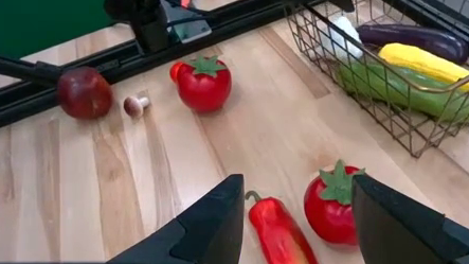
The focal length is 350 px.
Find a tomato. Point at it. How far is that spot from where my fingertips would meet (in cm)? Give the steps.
Where the fingertips would meet: at (306, 192), depth: about 10.9 cm
Tomato: at (328, 191), depth: about 27.9 cm
Forward = object depth - fingertip depth = 27.9 - 10.9 = 17.0 cm
Right of the fingertips: about 3.5 cm
Down from the fingertips: about 2.8 cm
Straight-line distance = sqrt(forward^2 + right^2 + down^2) = sqrt(17.0^2 + 3.5^2 + 2.8^2) = 17.6 cm
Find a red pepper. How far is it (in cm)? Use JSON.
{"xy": [288, 252], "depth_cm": 28.1}
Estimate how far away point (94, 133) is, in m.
0.464
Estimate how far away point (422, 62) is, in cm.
40.0
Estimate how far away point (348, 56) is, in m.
0.419
